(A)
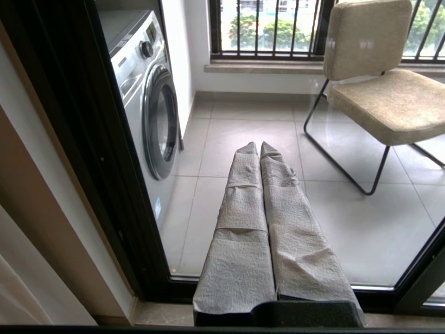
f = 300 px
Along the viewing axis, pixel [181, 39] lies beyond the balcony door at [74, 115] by 1.11 meters.
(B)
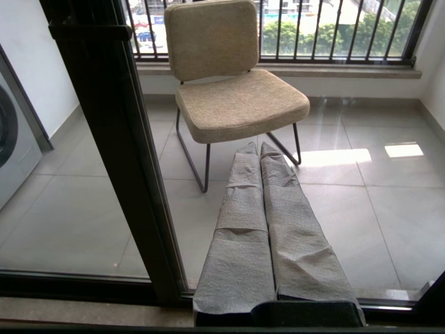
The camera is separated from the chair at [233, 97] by 1.55 meters.
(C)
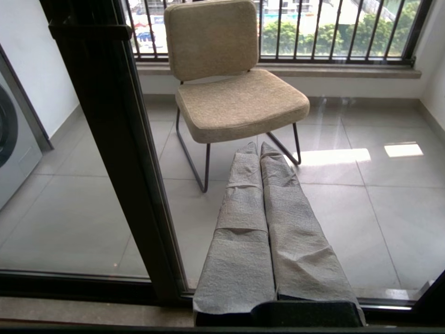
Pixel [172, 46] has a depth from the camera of 1.58 meters.
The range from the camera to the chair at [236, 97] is 1.55 meters.
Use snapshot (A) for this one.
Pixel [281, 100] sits 2.18 meters from the camera.
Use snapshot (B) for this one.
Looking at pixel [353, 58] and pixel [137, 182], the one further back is pixel [353, 58].
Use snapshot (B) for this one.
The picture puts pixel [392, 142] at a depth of 1.78 meters.
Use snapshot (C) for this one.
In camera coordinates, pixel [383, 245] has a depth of 1.28 meters.
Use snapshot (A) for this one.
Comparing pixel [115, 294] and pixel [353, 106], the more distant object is pixel [353, 106].
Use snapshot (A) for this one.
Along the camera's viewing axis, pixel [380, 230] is 1.37 meters out.
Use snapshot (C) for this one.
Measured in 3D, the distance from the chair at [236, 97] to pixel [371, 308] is 1.09 meters.
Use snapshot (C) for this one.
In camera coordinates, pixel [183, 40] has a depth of 1.58 meters.
